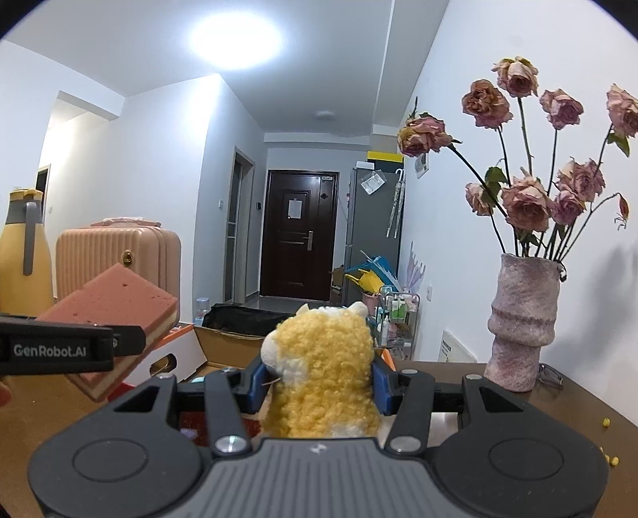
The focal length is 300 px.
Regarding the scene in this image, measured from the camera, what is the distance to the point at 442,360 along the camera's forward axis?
1352 mm

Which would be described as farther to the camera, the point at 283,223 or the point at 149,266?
the point at 283,223

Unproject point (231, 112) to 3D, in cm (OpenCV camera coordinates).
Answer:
(-103.2, -205.0, 291.9)

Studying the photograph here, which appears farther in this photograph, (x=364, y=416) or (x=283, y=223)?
(x=283, y=223)

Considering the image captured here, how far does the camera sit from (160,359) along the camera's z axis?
379 mm

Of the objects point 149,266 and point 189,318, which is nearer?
point 149,266

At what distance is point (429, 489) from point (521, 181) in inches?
15.10

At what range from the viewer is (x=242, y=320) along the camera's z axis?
133.3 centimetres

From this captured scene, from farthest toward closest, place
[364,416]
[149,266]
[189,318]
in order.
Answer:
[189,318], [149,266], [364,416]

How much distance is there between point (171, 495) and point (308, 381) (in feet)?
0.256

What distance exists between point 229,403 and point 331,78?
3.311 meters

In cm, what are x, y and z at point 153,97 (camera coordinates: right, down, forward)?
(-187.9, -215.3, 243.8)

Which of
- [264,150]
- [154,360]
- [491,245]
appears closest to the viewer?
[154,360]

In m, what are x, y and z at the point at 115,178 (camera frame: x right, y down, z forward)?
(-2.293, -1.222, 2.577)

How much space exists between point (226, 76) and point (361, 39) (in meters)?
1.528

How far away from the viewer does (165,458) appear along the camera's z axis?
0.152 feet

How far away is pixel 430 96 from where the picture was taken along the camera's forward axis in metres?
1.748

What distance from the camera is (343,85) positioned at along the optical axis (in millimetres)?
2655

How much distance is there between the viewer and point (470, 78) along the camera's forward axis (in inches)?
40.14

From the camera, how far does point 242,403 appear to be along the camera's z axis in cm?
9.2

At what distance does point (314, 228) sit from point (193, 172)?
2.431 m

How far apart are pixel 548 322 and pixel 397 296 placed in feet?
5.317

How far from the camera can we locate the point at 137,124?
2488 millimetres
